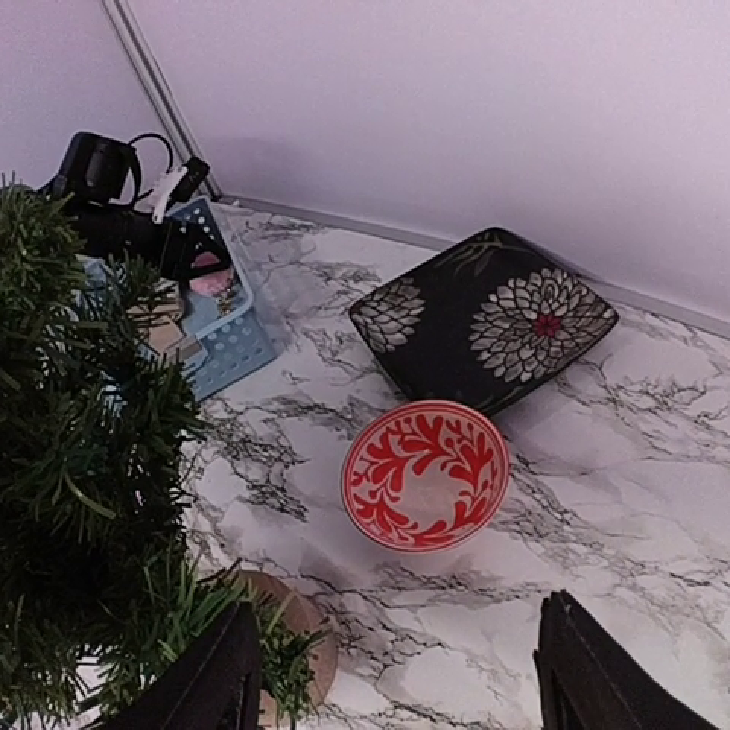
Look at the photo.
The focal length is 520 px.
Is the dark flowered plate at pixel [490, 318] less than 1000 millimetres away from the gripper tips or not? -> yes
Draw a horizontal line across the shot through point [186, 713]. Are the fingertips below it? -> no
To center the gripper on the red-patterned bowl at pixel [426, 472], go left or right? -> right
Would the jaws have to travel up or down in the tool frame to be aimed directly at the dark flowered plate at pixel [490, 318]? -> down
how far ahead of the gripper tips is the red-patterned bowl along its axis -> 252 millimetres
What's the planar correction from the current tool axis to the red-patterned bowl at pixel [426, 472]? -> 24 millimetres right and 159 millimetres down
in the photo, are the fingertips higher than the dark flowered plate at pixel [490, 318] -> no
